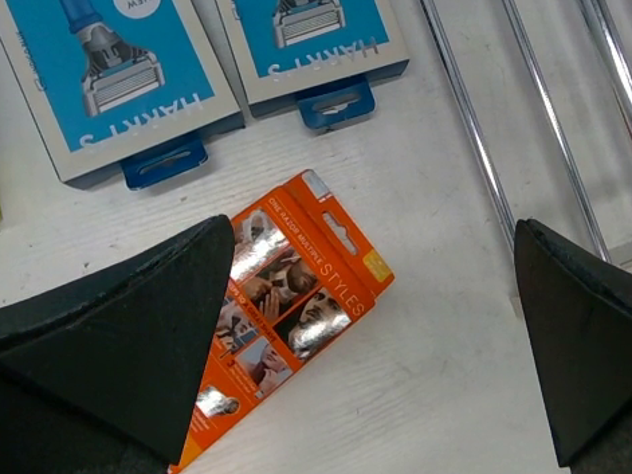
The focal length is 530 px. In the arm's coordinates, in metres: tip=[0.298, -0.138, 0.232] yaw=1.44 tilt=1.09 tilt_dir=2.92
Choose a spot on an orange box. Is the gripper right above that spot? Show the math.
Orange box: pixel (307, 274)
Spot straight below the gripper: (334, 251)
Error right in the picture ≈ -0.016 m
Error up in the picture ≈ -0.015 m
Picture right, in the arm's axes = (cos(yaw), sin(yaw)) = (cos(1.44), sin(1.44)) = (0.130, 0.991)
Picture up, in the arm's axes = (-sin(yaw), cos(yaw)) = (-0.991, 0.130)
Move = error right × picture right + error up × picture up = -0.016 × (0.130, 0.991) + (-0.015) × (-0.991, 0.130) = (0.013, -0.018) m
Goal = tip + move = (0.298, -0.138) + (0.013, -0.018) = (0.311, -0.156) m
Distance to move = √(0.013² + (-0.018)²) = 0.022 m
Lined up (within 0.02 m)? 0.022 ≥ 0.02, so no
